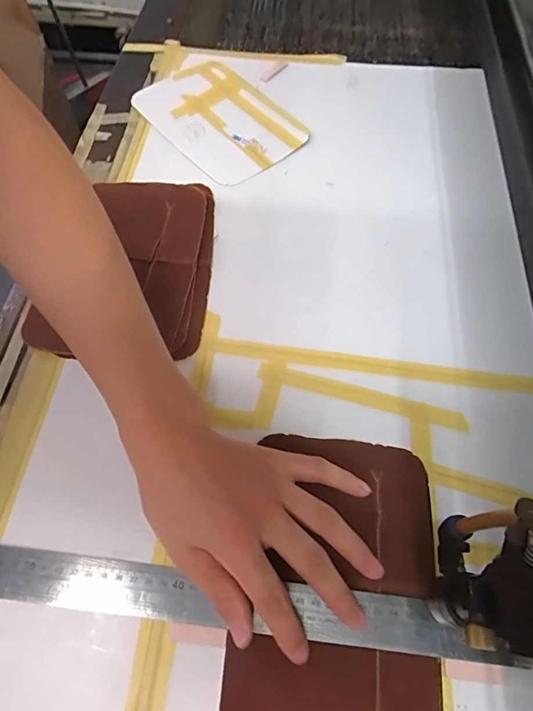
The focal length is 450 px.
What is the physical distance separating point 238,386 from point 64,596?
18.6cm

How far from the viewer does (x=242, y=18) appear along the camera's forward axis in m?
0.607

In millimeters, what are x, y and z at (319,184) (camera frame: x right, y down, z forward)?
(56, -181, 473)

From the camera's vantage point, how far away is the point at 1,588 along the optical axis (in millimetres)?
293

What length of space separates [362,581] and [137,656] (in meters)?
0.149

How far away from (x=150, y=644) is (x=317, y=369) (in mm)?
225

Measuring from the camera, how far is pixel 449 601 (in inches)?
9.82

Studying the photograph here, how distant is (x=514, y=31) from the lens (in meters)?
0.335

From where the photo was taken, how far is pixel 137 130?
0.506 m

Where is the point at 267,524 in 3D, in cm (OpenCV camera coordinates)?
(0.1, 10.1, 26.9)

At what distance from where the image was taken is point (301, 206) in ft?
1.491

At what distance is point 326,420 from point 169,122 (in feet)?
1.275

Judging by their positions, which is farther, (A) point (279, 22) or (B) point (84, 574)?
(A) point (279, 22)

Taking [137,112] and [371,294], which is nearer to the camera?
[371,294]

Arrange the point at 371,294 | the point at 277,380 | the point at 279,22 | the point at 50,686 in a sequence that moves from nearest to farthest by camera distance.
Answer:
the point at 50,686 < the point at 277,380 < the point at 371,294 < the point at 279,22

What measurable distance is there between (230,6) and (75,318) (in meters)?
0.578

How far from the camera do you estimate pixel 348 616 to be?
10.64 inches

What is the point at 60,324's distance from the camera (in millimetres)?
297

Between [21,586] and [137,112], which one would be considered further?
[137,112]

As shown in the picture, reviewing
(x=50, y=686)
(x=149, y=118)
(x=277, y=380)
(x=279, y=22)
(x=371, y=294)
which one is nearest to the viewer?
(x=50, y=686)

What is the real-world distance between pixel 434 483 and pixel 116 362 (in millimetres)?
241

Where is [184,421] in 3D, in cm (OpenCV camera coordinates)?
(-5.4, 4.3, 29.2)

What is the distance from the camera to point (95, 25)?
63.29 inches
